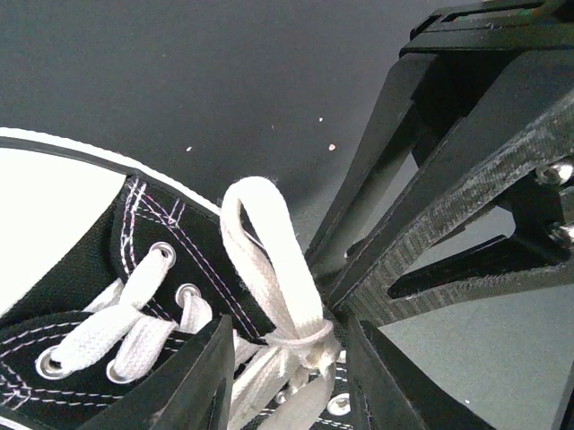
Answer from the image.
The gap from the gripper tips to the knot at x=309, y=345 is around 7 mm.
